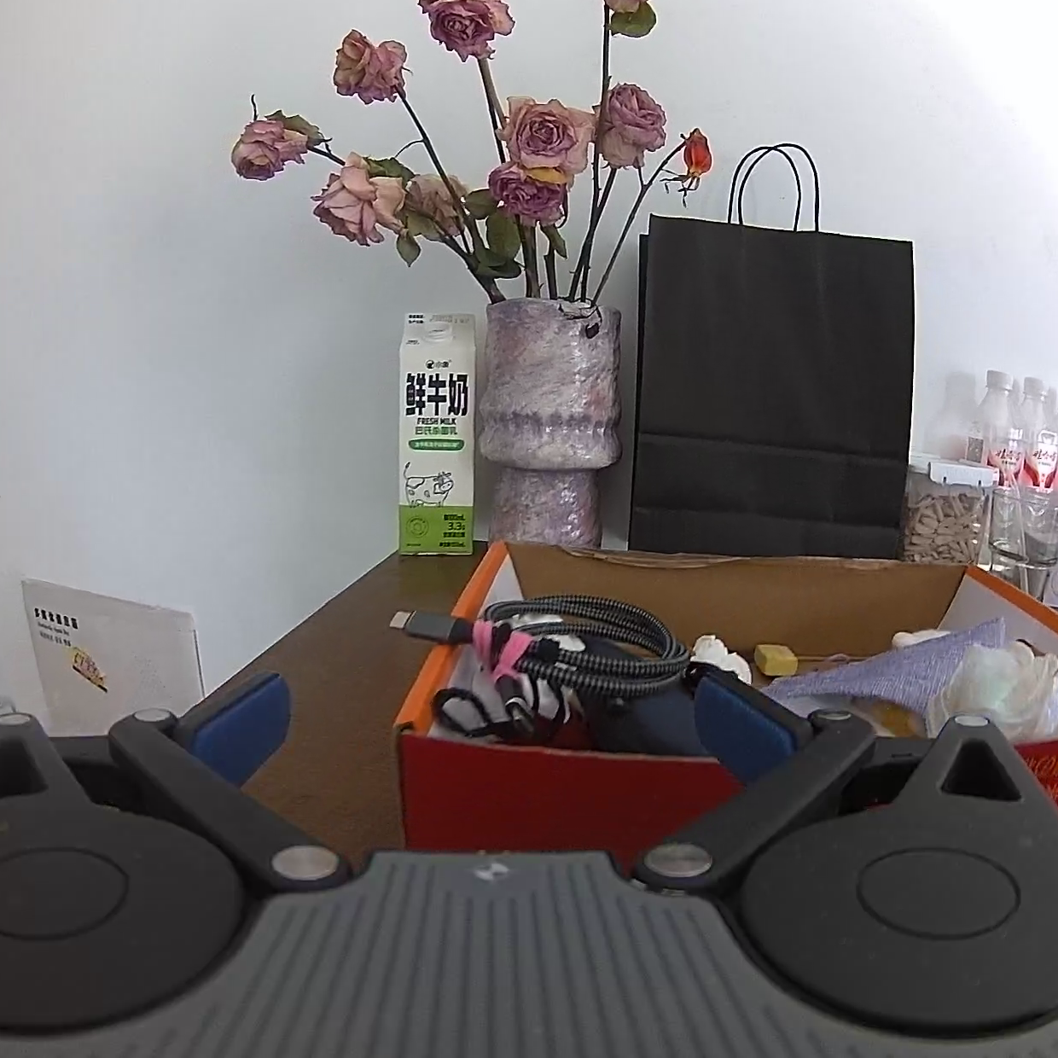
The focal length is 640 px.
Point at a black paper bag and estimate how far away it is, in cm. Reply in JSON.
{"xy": [776, 340], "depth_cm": 51.0}
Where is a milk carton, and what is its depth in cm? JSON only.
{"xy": [439, 343], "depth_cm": 58.7}
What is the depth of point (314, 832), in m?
0.23
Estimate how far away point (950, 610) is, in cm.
35.5
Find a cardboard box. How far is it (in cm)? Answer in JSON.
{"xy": [467, 793], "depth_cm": 17.6}
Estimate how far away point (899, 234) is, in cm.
54.3
